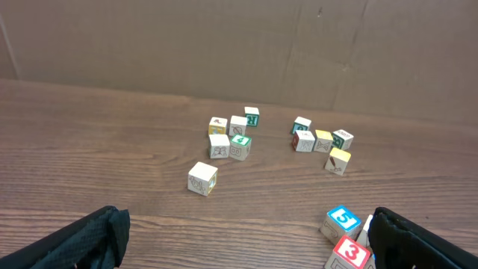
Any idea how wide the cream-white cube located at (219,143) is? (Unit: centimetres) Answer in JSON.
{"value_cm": 3.1}
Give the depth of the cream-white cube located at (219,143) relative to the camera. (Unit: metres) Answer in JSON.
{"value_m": 0.392}
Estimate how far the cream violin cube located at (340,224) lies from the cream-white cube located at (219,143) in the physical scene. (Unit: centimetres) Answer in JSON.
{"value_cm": 20.8}
